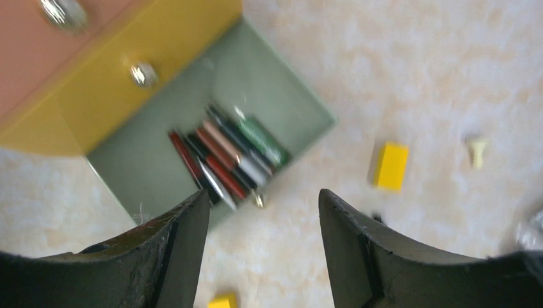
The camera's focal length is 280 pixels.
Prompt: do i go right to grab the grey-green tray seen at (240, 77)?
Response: No

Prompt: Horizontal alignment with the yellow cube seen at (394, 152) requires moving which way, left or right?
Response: Easy: right.

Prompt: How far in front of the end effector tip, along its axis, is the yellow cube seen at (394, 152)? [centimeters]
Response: Something like 11.6 cm.

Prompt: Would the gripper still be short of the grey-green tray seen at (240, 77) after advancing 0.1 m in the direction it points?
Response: Yes

